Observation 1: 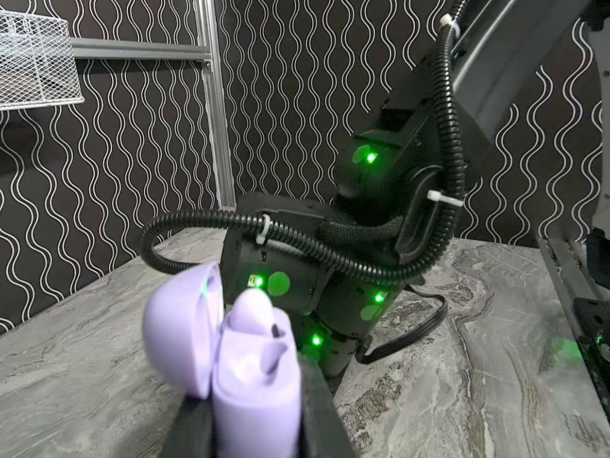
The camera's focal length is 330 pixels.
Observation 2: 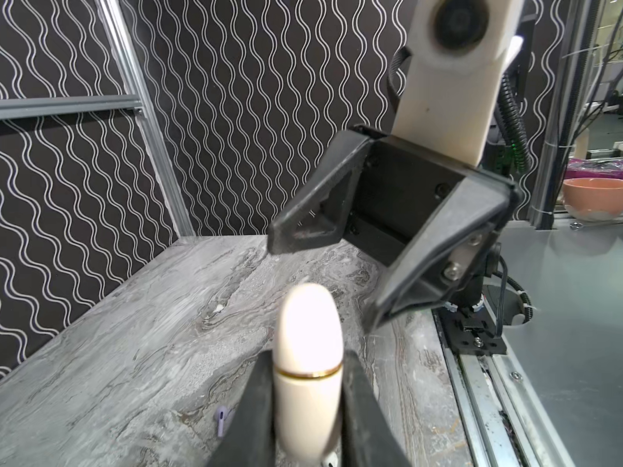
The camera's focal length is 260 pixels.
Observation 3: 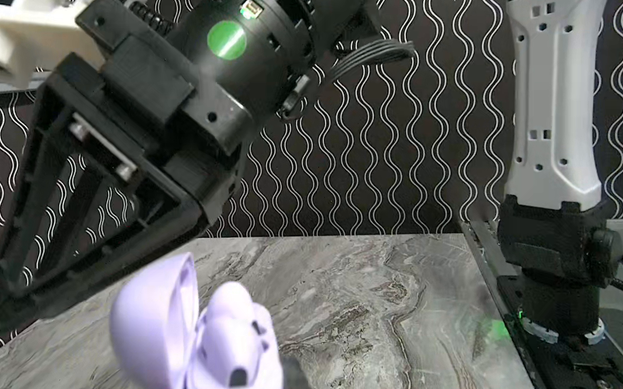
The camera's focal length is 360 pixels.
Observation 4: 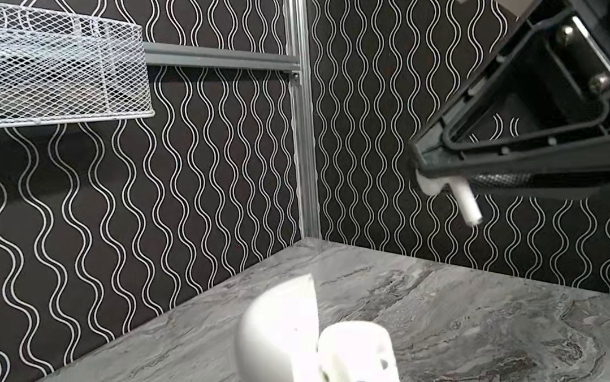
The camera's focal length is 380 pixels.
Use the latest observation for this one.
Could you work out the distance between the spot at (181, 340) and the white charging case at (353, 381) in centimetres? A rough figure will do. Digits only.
57
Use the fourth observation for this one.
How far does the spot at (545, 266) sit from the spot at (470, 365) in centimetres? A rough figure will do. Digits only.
33
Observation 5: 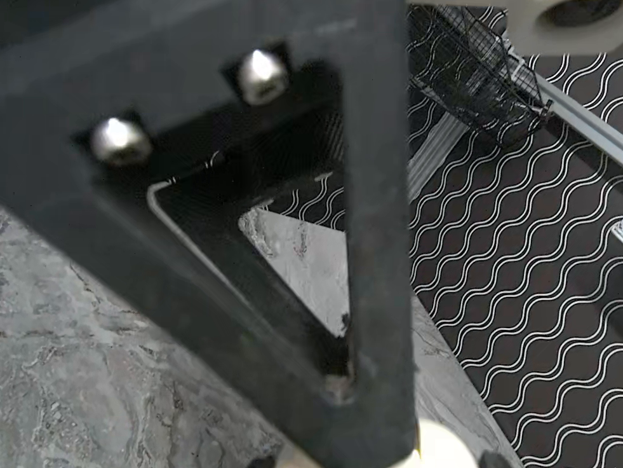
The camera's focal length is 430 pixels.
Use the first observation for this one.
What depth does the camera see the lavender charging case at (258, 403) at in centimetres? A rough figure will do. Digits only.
7
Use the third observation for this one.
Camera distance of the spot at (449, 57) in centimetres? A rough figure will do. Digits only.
66
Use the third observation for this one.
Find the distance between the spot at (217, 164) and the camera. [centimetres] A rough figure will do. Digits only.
12
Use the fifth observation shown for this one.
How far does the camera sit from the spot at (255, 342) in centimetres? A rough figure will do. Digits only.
7
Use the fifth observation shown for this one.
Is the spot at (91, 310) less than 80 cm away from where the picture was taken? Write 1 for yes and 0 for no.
1
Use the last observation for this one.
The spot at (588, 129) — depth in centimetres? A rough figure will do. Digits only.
59
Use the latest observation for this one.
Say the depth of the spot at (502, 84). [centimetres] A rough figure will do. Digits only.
72
